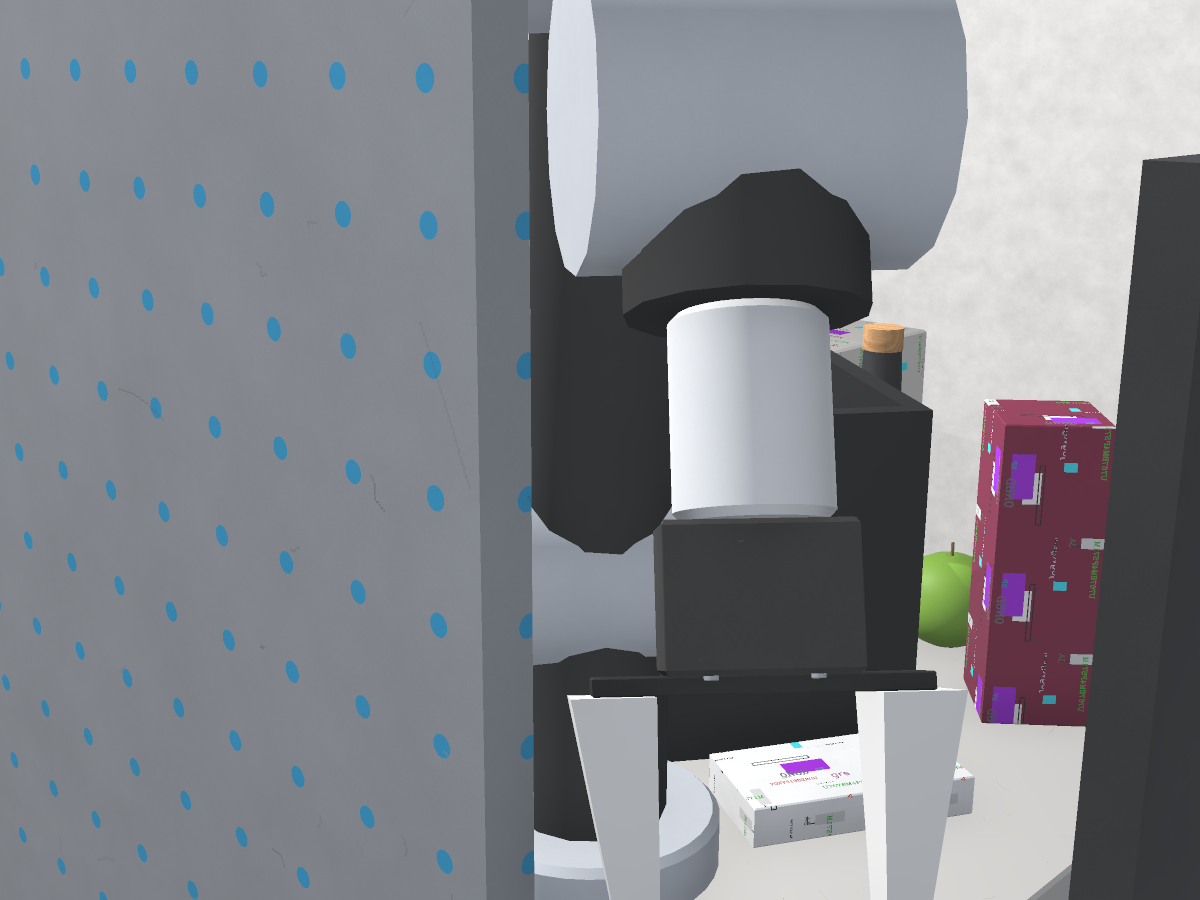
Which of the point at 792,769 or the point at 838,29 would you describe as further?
the point at 792,769

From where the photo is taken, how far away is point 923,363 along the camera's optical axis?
2683 millimetres

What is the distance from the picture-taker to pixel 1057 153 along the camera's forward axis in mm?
3326

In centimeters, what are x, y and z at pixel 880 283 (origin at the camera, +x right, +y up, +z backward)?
(69.2, 41.1, -360.6)

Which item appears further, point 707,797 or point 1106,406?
point 1106,406

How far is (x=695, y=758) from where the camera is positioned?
3.003 feet

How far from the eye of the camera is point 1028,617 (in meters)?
0.946

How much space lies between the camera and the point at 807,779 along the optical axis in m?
0.840

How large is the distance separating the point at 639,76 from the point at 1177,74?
121.22 inches

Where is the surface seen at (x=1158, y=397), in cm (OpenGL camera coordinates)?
(15.6, 1.5, -40.9)

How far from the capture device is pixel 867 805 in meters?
0.474

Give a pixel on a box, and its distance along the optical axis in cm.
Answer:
(1037, 560), 93.6 cm

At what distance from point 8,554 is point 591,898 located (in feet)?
1.060

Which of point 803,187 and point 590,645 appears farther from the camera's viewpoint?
point 590,645

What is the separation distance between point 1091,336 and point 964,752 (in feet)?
8.705

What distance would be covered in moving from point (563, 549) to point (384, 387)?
0.280 metres

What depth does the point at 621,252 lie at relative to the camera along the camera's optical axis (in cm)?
46.5

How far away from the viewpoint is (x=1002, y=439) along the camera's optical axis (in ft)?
3.025
